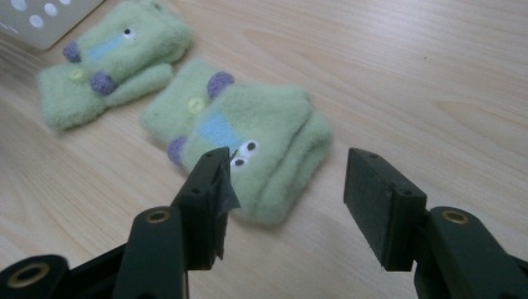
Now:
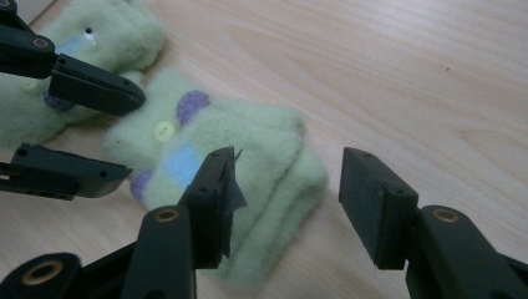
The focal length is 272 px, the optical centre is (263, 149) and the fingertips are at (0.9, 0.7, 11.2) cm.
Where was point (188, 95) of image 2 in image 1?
[217, 75]
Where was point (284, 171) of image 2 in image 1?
[298, 127]
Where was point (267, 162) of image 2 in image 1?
[284, 121]
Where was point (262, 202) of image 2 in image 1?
[282, 150]
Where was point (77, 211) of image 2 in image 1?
[117, 176]
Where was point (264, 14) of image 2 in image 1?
[273, 20]
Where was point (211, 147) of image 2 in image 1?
[237, 115]
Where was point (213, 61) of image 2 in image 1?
[232, 56]
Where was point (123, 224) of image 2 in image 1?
[158, 185]
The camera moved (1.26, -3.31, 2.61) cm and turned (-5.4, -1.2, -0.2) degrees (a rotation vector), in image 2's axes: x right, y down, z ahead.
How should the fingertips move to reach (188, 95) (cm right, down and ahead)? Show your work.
In image 1: (217, 75)
Lens distortion: small
Corrected for the turn = (217, 75) rotated by (5.4, 1.2, 0.2) degrees = (222, 47)
Shift in y = 47 - 95 = -48 px
Pixels from centre = 47 - 149 = -102 px
Depth = (focal length · move down - pixels from centre · move ahead) / shift = (272 · (-3.31) - (-102) · 2.61) / (-48) = (-900.32 - (-266.22)) / (-48) = -634.1 / (-48) = 13.2 cm
Right of the camera = (x - centre x) · depth / focal length = (188 - 263) · 13.2 / 272 = -3.6 cm
Down from the camera = (y - centre y) · depth / focal length = (95 - 149) · 13.2 / 272 = -2.6 cm
Offset = (right, down, depth) - fingertips = (-3.6, -2.6, 13.2) - (0.9, 0.7, 11.2) = (-4.5, -3.3, 2.0) cm
Would the fingertips close on that exact spot? no
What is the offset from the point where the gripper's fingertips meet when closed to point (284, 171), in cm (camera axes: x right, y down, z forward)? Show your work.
In image 1: (298, 127)
Lens distortion: small
Corrected for the turn = (298, 127) rotated by (5.4, 1.2, 0.2) degrees = (304, 101)
Shift in y = 101 - 171 = -70 px
Pixels from centre = 101 - 149 = -48 px
Depth = (focal length · move down - pixels from centre · move ahead) / shift = (272 · (-3.31) - (-48) · 2.61) / (-70) = (-900.32 - (-125.28)) / (-70) = -775.04 / (-70) = 11.1 cm
Right of the camera = (x - centre x) · depth / focal length = (284 - 263) · 11.1 / 272 = 0.9 cm
Down from the camera = (y - centre y) · depth / focal length = (171 - 149) · 11.1 / 272 = 0.9 cm
Offset = (right, down, depth) - fingertips = (0.9, 0.9, 11.1) - (0.9, 0.7, 11.2) = (0.0, 0.2, -0.1) cm
Would the fingertips close on that exact spot? yes
